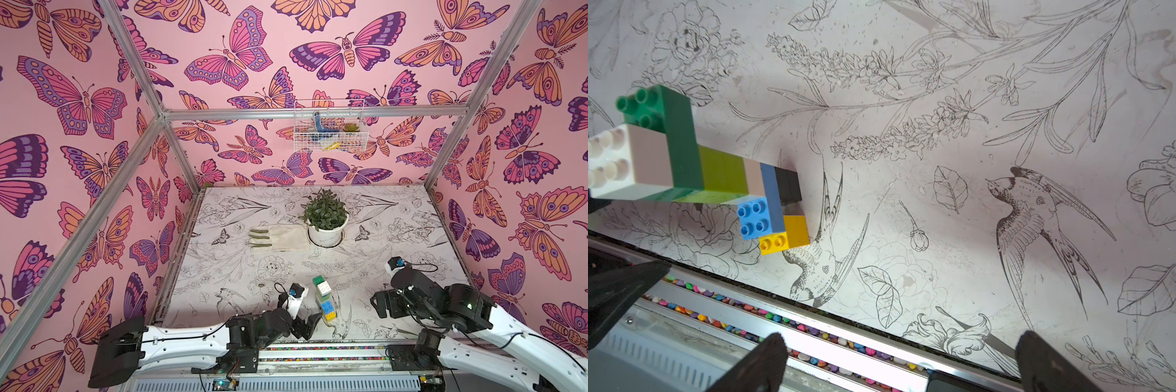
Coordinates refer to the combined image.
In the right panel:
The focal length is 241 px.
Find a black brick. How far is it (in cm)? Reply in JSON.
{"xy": [788, 186], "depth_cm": 26.2}
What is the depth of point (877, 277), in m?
0.262
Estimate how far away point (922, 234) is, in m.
0.255
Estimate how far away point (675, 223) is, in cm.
31.1
